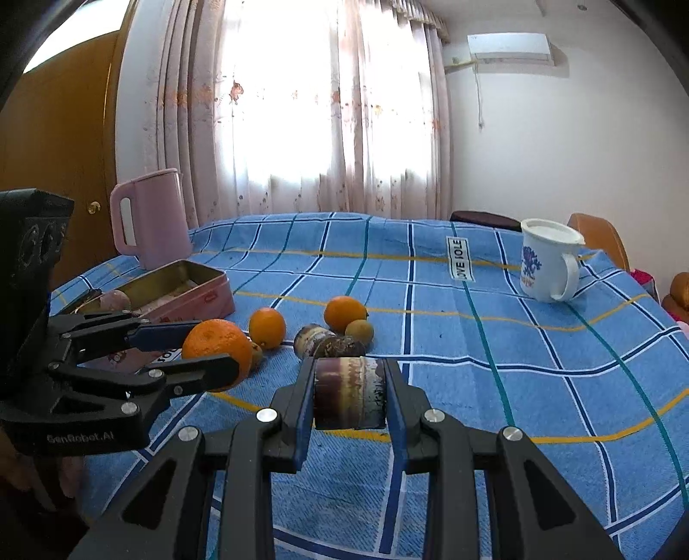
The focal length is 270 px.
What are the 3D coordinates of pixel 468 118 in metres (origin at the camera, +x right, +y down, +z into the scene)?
(1.140, -1.684, 1.881)

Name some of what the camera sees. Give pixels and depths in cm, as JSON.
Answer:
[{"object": "tin", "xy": [207, 297], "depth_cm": 26.1}]

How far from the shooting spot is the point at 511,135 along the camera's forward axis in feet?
5.497

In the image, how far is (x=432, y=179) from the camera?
2.024m

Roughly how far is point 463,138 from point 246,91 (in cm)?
200.3

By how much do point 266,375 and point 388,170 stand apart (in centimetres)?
182.6

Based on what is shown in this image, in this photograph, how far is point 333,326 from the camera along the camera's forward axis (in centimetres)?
25.1

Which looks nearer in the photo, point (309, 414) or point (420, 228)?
point (309, 414)

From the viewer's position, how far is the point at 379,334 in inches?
9.69

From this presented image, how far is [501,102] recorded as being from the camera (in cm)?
158.4

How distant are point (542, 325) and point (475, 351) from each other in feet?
0.370

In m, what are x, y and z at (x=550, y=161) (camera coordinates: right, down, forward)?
(1.709, -1.139, 1.515)

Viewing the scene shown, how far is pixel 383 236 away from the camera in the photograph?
43.5 cm

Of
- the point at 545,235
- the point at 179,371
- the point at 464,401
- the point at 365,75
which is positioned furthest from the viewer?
the point at 365,75

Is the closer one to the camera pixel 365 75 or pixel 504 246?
pixel 504 246

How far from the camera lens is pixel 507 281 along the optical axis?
34.7cm

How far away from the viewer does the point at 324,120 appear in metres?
1.261

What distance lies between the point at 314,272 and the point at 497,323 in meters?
0.260
